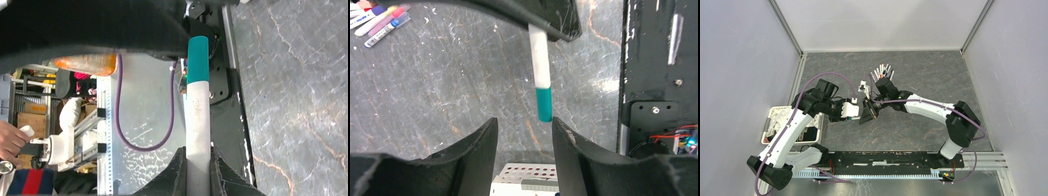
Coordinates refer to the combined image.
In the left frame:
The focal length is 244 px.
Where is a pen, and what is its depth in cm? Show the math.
Position in the image: (198, 129)
Edge pixels: (186, 147), (210, 147)
Span in the image = 210 - 186 = 24 px
Actual span ≈ 1.2 cm
Depth = focal length × actual span / span in the image = 244 × 1.2 / 24 = 12.2 cm
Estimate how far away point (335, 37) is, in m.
0.259
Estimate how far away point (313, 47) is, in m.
0.277
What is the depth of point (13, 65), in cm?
11.2
